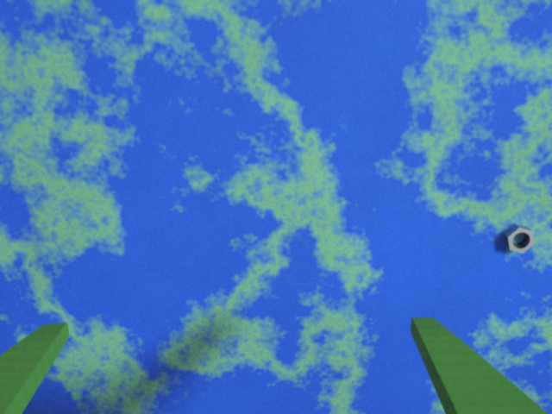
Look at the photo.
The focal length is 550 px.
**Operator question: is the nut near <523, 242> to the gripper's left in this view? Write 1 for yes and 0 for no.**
0

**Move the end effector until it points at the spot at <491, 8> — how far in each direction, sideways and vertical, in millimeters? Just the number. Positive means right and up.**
+85, +80

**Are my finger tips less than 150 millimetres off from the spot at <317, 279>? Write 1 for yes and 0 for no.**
1

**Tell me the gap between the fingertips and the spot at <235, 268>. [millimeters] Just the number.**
79

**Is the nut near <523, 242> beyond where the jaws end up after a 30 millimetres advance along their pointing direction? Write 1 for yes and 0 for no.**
1

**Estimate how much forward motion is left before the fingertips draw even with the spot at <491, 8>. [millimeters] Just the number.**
76

